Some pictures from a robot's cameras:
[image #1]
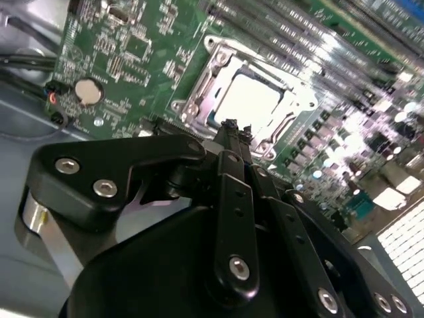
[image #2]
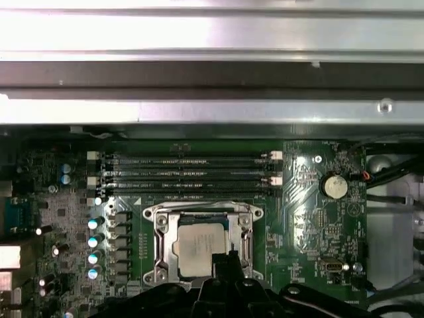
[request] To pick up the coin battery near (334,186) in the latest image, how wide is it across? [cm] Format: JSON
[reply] {"estimate_cm": 2.3}
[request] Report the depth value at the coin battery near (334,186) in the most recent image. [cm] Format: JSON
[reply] {"estimate_cm": 22.2}
